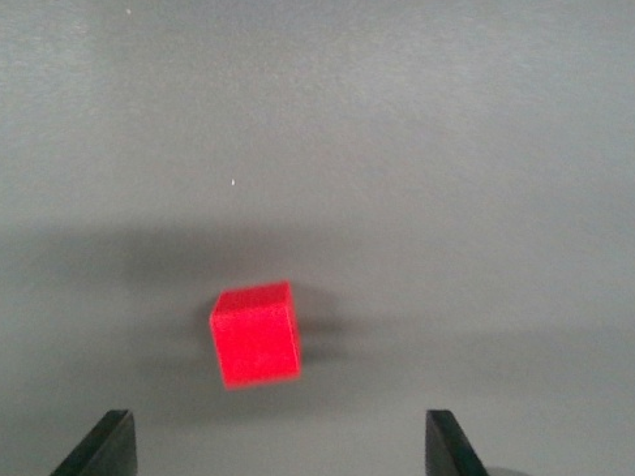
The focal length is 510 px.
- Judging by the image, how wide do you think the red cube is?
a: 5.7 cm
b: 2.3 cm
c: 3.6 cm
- c
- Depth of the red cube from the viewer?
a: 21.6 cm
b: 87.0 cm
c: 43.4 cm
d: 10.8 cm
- a
